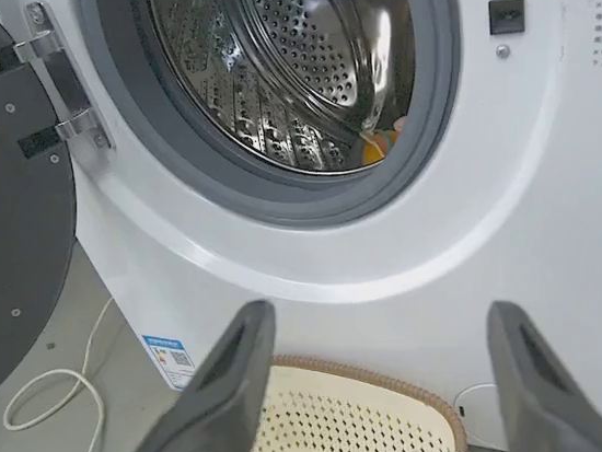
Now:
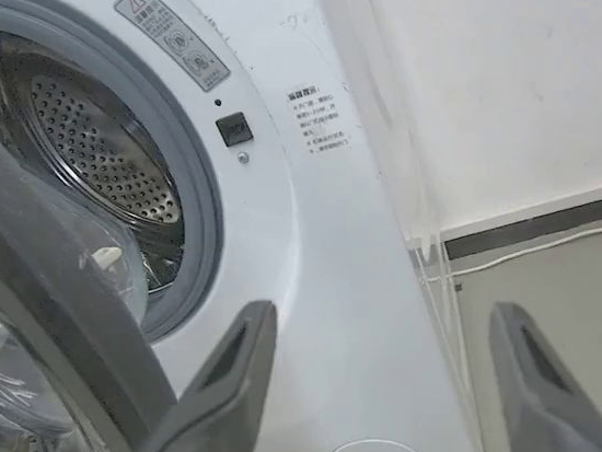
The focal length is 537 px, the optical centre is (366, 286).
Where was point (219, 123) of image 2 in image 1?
[492, 4]
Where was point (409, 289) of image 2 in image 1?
out of view
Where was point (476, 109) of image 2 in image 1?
out of view
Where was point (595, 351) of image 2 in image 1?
out of view
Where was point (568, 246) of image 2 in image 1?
out of view
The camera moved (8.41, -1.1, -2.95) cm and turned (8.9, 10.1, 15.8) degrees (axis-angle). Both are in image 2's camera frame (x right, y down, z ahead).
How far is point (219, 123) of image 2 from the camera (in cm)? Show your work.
In image 1: (492, 4)
Lens distortion: small
Corrected for the turn = (492, 4) rotated by (-8.9, -10.1, -15.8) degrees = (327, 96)
Parallax in x = 327 - 219 = 108 px
Pixels from centre = 327 - 366 = -39 px
Depth = (focal length * move right - pixels from centre * move ahead) / parallax = (537 * 8.41 - (-39) * (-2.95)) / 108 = (4516.17 - 115.05) / 108 = 4401.12 / 108 = 40.8 cm
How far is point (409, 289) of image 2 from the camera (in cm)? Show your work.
In image 1: out of view, so can't triangulate
Estimated depth ~ 45.5 cm
